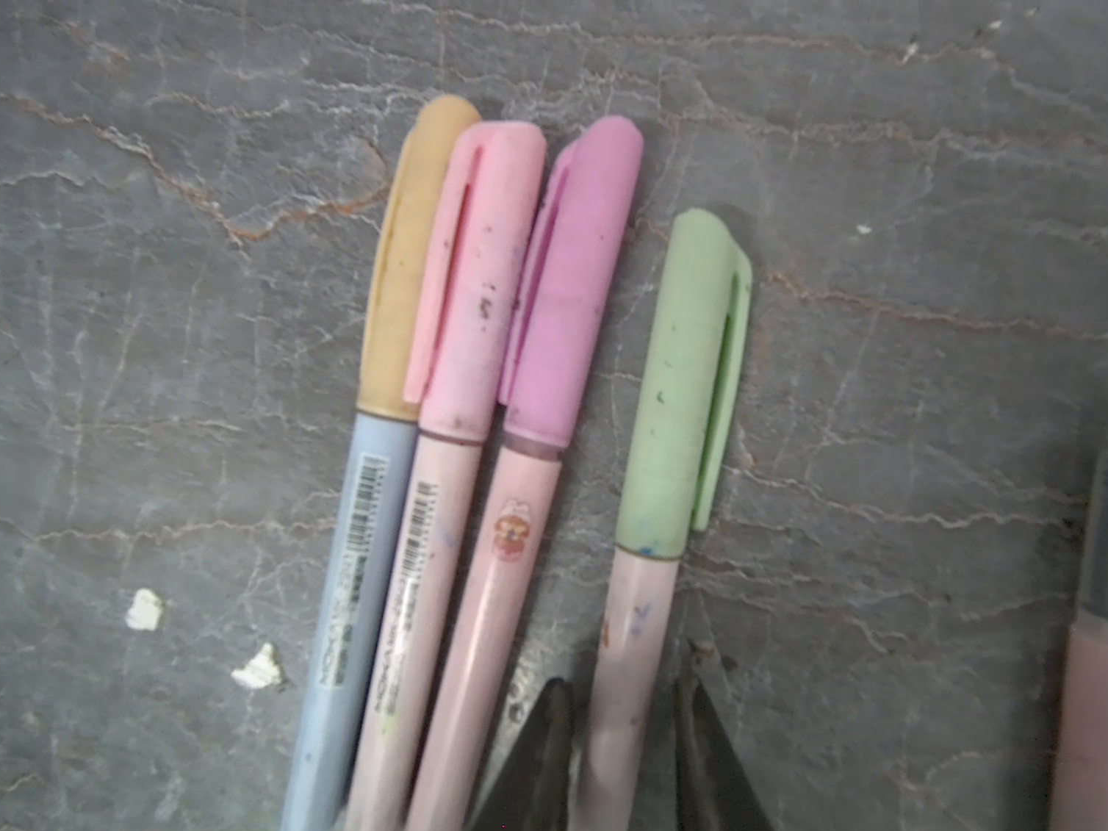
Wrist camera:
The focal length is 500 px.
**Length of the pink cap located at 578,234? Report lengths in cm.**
6 cm.

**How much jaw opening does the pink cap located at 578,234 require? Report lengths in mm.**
16 mm.

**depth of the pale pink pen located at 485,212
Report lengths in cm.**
9 cm.

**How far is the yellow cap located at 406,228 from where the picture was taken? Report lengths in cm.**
9 cm.

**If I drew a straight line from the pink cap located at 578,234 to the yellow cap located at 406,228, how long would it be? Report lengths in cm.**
3 cm.

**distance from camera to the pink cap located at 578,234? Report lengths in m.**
0.09 m.

